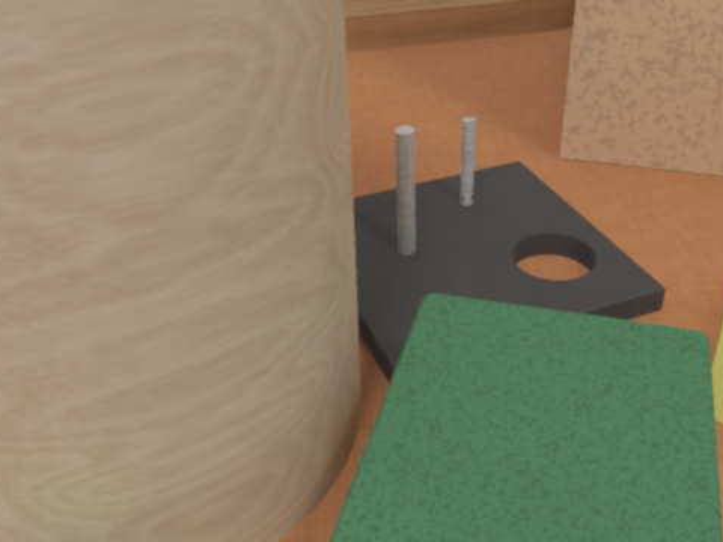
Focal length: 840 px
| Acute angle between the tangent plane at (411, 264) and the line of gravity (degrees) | 90 |
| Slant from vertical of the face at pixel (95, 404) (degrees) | 1 |
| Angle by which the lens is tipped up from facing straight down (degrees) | 55 |
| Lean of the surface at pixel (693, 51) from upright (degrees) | 0 |
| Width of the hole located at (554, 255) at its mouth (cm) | 2.9 |
